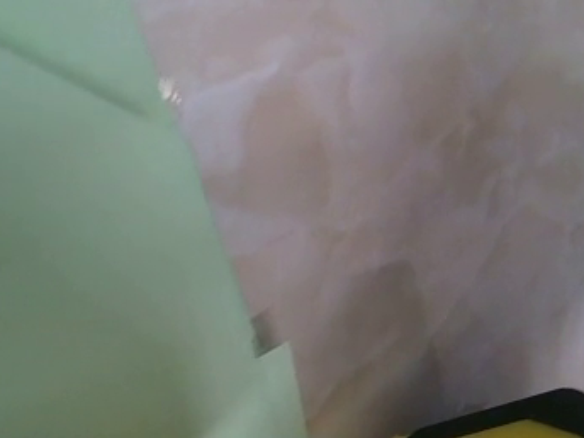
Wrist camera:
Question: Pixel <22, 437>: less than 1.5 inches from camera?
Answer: No

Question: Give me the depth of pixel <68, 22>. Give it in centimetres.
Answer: About 9.0 centimetres.

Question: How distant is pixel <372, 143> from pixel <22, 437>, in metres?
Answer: It's about 0.082 metres.

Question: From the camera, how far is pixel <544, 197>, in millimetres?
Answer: The depth is 183 millimetres.

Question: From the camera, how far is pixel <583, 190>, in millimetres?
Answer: The depth is 198 millimetres.

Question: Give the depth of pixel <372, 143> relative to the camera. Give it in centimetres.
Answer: The depth is 13.4 centimetres.

